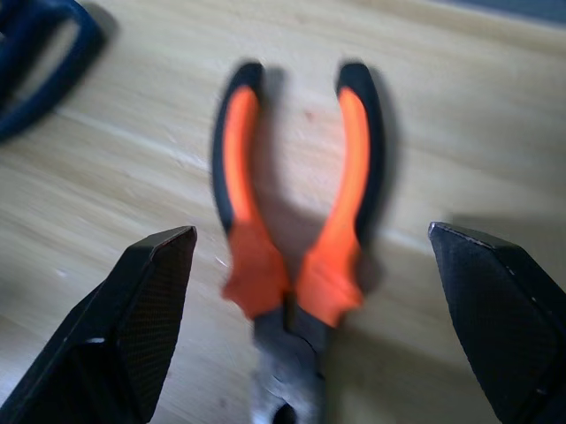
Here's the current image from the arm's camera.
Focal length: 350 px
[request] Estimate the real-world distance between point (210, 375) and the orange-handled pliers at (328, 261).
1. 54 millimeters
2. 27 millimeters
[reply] 1. 54 millimeters
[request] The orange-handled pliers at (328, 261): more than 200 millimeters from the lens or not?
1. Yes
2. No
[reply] 2. No
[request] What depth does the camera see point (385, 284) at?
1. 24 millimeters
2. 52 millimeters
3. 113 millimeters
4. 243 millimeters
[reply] 3. 113 millimeters
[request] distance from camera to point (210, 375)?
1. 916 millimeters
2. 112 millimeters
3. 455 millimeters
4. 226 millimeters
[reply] 2. 112 millimeters
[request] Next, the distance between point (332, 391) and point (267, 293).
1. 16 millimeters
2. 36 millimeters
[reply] 2. 36 millimeters
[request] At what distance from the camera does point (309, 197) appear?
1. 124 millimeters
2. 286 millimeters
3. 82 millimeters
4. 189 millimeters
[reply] 1. 124 millimeters
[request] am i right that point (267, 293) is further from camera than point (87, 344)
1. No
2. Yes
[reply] 2. Yes
